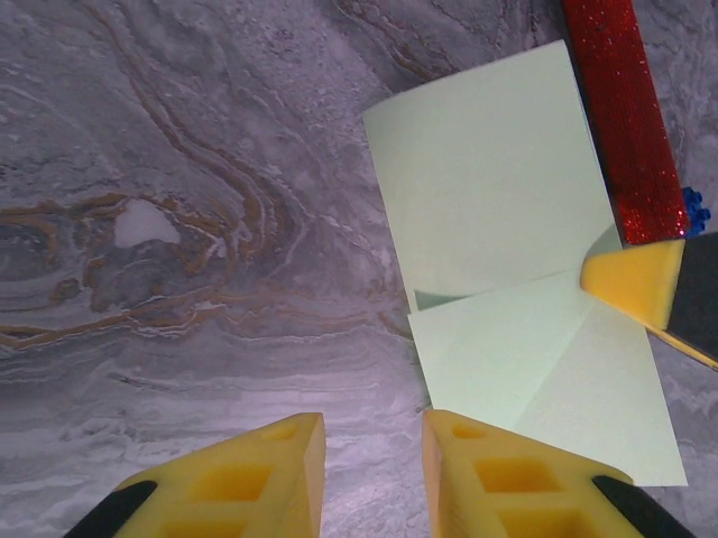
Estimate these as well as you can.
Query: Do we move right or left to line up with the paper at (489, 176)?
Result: Right
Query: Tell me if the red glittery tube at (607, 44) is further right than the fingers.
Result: Yes
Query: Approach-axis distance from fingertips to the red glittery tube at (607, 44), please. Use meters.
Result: Approx. 0.253 m
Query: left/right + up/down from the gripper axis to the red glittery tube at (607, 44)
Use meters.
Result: 0.154 m to the right, then 0.082 m up
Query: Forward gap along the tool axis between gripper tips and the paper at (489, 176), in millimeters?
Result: Approx. 130 mm
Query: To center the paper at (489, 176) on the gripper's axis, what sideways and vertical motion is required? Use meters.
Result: 0.054 m to the right, then 0.024 m up
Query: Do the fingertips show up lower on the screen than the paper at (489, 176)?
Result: Yes
